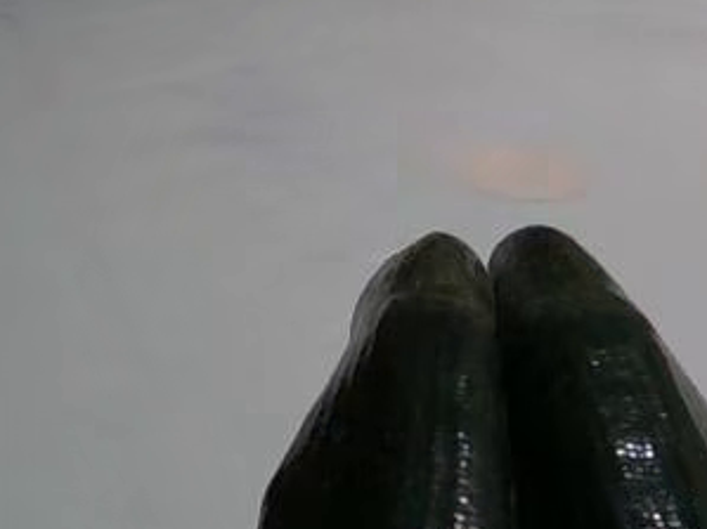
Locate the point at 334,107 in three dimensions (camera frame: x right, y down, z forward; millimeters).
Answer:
(-8, -73, 442)

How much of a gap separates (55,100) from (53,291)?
16.5cm

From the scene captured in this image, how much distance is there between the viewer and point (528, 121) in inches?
16.90

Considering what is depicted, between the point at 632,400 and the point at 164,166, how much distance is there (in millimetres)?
341

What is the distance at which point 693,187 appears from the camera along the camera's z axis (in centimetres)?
37.5

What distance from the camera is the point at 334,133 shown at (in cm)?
41.8

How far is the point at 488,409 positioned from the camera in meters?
0.068

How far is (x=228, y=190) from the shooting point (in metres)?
0.373

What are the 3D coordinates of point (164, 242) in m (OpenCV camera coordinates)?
(-0.066, -0.008, 0.341)

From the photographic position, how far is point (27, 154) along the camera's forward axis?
39.9 centimetres

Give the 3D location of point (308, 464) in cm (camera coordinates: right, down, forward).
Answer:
(-0.3, 1.4, 6.7)

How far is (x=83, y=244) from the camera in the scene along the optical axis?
1.113ft

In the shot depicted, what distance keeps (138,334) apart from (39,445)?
51 millimetres

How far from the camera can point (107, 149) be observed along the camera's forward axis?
0.404 m

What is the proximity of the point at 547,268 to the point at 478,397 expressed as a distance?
0.020 meters

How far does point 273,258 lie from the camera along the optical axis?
0.330 meters

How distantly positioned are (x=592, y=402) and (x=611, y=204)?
1.012 ft
